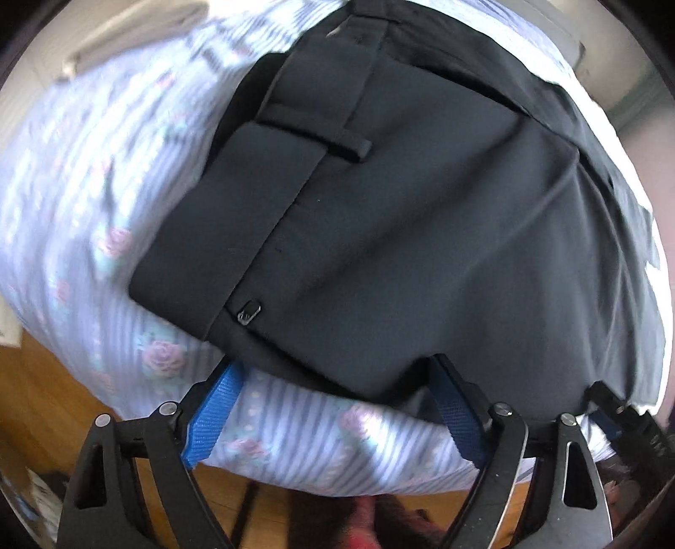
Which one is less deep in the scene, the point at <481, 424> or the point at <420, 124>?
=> the point at <481, 424>
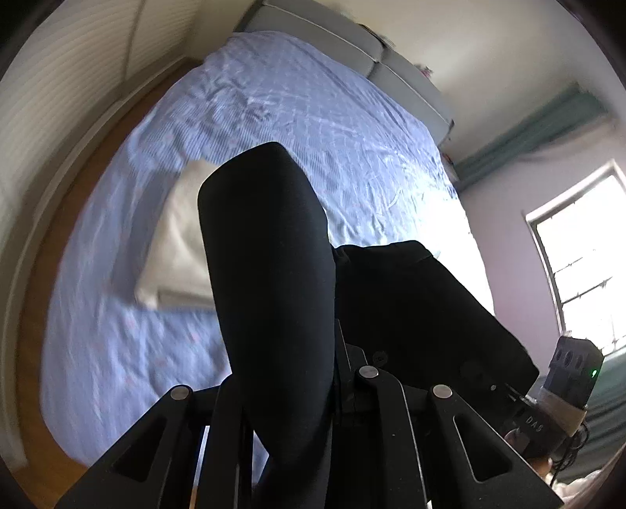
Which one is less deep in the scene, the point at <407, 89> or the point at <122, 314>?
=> the point at <122, 314>
